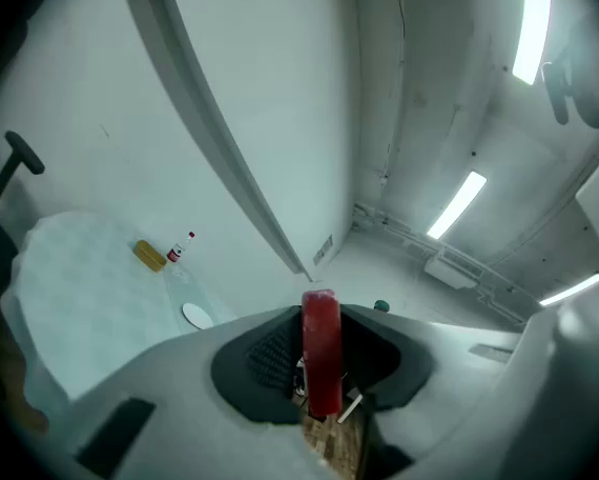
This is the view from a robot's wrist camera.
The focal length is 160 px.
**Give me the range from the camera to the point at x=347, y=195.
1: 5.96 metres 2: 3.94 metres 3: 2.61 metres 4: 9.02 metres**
3

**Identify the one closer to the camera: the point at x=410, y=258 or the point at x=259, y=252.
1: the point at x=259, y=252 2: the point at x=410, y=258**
1

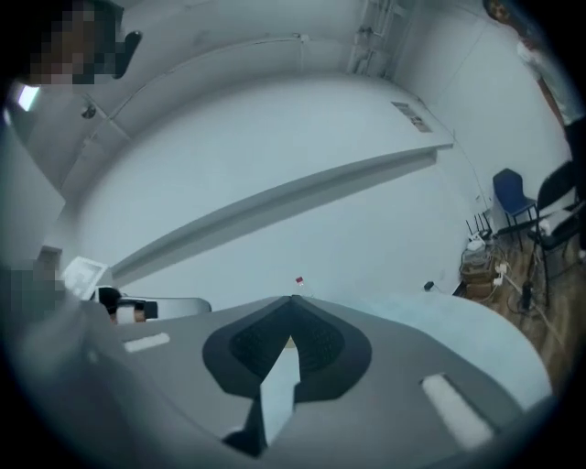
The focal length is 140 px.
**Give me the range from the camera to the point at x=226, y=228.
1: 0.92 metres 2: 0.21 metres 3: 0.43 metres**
1

